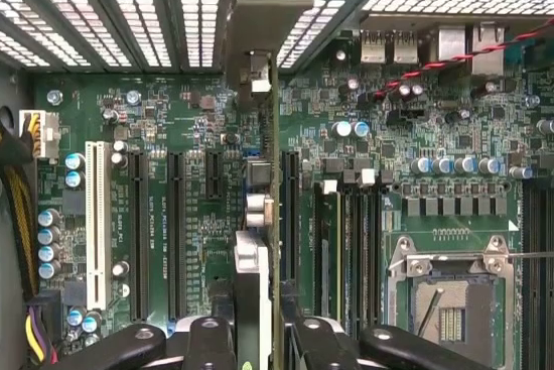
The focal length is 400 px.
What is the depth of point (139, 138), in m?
0.217
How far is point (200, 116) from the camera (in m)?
0.219
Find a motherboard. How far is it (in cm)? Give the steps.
Position in the image: (409, 193)
Edge pixels: (37, 187), (539, 213)
Apparent size = √((539 - 37)² + (213 - 187)²) = 503 px
Actual size ≈ 28.7 cm
Distance from the camera = focal length · actual size / apparent size = 400 · 28.7 / 503 = 22.8 cm
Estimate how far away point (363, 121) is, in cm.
22.5
